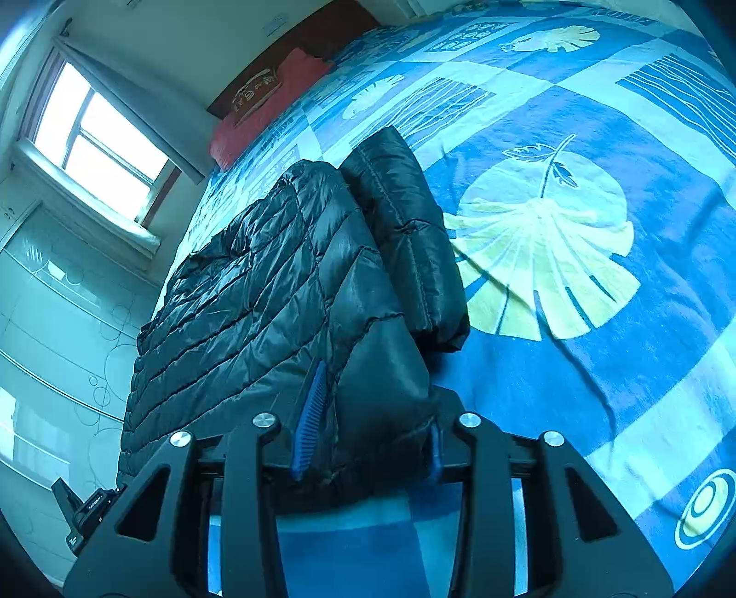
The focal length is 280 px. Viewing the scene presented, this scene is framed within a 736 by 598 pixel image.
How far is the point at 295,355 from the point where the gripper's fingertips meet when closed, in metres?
0.051

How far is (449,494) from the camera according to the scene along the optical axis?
0.095 meters

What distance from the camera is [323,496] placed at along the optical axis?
0.107m

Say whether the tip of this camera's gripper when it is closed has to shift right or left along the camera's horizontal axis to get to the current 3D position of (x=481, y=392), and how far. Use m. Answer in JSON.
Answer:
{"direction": "right", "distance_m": 0.048}

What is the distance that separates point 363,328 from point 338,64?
148.1 centimetres

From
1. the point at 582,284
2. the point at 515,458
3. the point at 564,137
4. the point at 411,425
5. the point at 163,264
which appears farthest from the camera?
the point at 163,264

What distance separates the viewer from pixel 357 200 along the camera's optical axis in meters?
0.164

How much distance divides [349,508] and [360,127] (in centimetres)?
42.2

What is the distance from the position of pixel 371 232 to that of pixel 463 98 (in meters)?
0.216

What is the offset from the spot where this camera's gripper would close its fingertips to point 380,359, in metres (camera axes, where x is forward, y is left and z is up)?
(-0.030, -0.003, 0.015)

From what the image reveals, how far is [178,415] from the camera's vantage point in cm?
19.7

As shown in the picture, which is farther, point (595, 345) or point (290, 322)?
point (290, 322)

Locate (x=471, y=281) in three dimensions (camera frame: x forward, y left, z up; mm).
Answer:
(145, -55, 9)

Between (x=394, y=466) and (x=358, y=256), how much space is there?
9.0cm

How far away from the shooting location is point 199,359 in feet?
0.691

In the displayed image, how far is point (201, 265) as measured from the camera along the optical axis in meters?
0.304

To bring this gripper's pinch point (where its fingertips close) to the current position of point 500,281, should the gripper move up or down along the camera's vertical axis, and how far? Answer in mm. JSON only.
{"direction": "up", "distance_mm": 45}

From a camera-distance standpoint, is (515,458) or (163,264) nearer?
(515,458)

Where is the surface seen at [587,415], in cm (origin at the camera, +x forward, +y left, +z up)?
(7.9, -8.5, -4.6)

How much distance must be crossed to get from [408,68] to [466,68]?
18.5 cm

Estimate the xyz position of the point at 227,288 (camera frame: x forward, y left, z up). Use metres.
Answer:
(0.233, 0.127, 0.009)

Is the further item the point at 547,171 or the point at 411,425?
the point at 547,171

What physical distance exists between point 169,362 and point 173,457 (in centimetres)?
24.0

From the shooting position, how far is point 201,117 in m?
1.288

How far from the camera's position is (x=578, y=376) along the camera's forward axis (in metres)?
0.089

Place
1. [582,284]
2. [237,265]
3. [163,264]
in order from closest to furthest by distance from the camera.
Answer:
[582,284]
[237,265]
[163,264]

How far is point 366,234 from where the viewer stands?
0.451 ft
